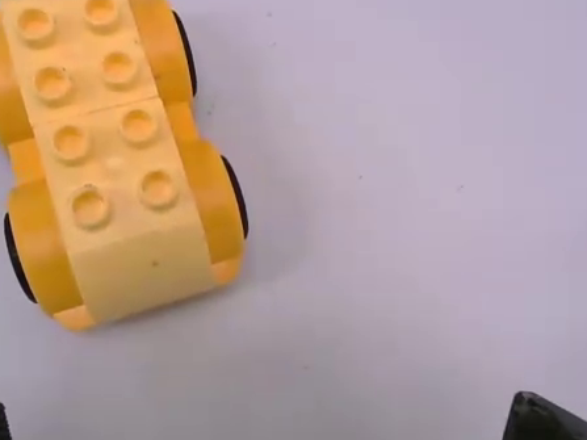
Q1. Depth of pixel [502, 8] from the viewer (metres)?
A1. 0.208 m

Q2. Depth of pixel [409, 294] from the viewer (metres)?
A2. 0.171 m

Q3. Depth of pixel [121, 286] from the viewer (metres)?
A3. 0.121 m

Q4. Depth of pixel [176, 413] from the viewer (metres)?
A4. 0.145 m

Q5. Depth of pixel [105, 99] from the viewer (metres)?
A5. 0.123 m

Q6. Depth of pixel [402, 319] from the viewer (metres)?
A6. 0.168 m

